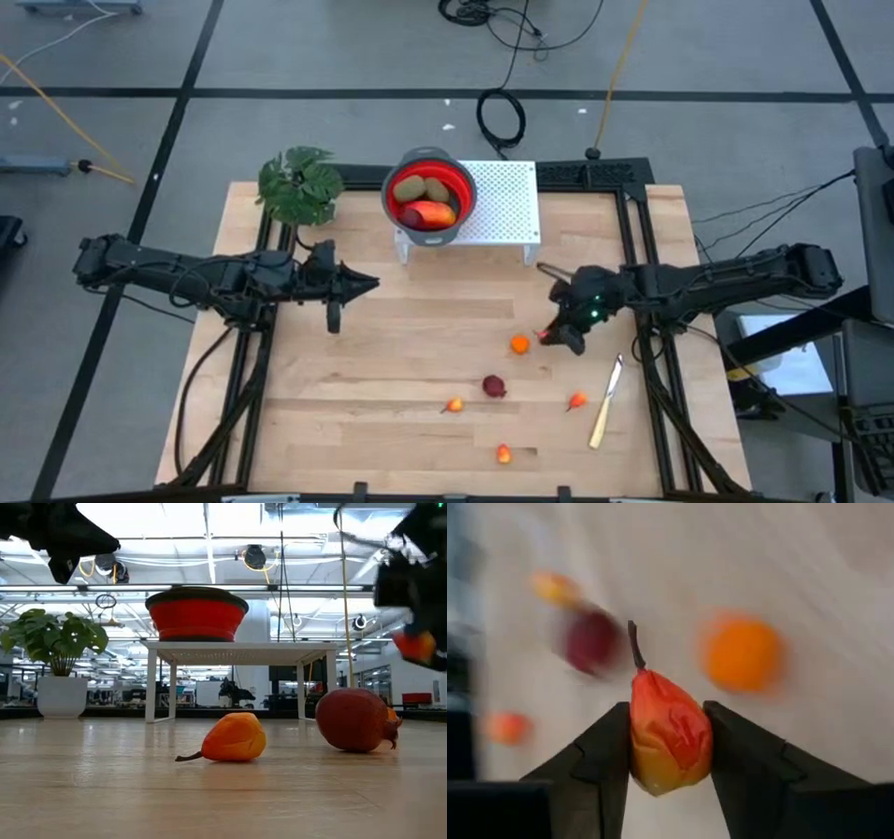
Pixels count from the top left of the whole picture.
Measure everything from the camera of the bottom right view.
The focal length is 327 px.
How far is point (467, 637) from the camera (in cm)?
44.9
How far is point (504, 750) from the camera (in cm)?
34.2
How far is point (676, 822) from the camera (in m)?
0.195
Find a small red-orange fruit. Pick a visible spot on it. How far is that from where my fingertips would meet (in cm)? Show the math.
Where the fingertips would meet: pixel (664, 714), depth ≈ 10.9 cm
Small red-orange fruit: pixel (668, 731), depth ≈ 8.8 cm
Forward = object depth - fingertip depth = 8.8 - 10.9 = -2.1 cm
Right of the fingertips ≈ -0.1 cm
Down from the fingertips ≈ 0.1 cm
Total distance = √(forward² + right² + down²) = √((-2.1)² + (-0.1)² + 0.1²) = 2.1 cm
